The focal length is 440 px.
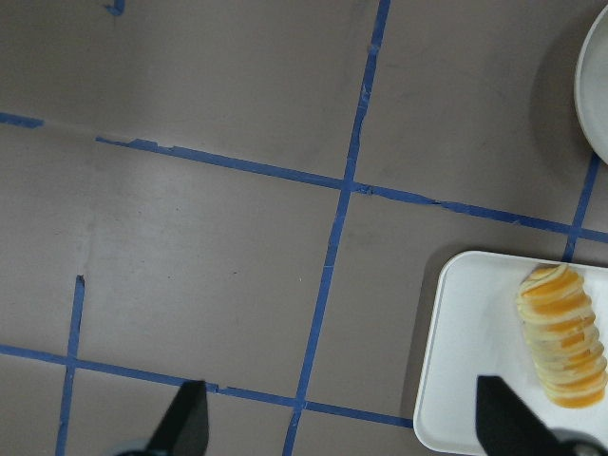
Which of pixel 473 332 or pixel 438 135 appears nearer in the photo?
pixel 438 135

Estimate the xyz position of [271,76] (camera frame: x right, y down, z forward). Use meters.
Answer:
(-0.033, -0.144, 0.419)

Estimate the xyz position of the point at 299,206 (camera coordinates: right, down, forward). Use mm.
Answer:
(-6, -21, 439)

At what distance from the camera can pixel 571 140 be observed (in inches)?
16.97

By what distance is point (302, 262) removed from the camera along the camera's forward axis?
17.61 inches

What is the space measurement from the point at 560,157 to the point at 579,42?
0.356 ft

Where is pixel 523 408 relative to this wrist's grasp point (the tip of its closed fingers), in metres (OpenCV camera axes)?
(0.048, -0.008, -0.039)

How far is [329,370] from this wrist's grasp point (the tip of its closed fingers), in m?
0.32

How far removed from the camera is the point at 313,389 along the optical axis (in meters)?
0.47

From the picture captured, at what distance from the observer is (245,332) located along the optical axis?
0.46 metres

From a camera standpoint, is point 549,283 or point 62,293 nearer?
point 549,283

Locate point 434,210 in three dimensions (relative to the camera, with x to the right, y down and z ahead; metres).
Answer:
(0.128, -0.018, 0.440)

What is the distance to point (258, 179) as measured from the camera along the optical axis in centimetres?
43.4

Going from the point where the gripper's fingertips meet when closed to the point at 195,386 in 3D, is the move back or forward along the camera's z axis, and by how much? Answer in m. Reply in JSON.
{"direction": "back", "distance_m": 0.021}

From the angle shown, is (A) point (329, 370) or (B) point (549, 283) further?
(A) point (329, 370)

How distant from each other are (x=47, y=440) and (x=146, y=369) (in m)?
0.14

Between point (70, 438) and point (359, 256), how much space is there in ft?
1.21

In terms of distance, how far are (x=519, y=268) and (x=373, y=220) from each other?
157mm

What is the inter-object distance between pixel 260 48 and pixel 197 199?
0.510 ft

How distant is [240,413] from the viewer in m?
0.47

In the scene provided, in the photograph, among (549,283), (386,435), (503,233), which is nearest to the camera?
(549,283)

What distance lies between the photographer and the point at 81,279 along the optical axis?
0.45m

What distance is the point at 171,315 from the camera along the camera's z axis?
0.46 m

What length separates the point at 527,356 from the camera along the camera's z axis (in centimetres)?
46.5

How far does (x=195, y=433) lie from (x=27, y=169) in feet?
1.32

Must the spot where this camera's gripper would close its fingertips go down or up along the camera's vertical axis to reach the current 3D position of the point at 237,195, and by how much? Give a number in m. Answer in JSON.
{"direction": "up", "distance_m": 0.090}

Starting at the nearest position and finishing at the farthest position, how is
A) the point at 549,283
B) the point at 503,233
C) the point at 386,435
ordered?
1. the point at 549,283
2. the point at 503,233
3. the point at 386,435
